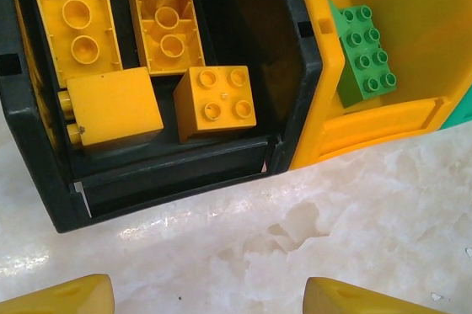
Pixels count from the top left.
### If someone at the camera is told to take the leftmost of the two, which do they pick, the yellow-orange lego at column 212, row 95 or the green brick at column 367, row 78?
The yellow-orange lego

### Quick one, camera's view: which side of the green brick at column 367, row 78 is farther from the gripper, right or left?
Right

### If the yellow-orange lego at column 212, row 95 were moved halfway toward the yellow brick at column 113, row 103, would it then be left of the yellow brick at column 113, row 103 in the camera's view?
No

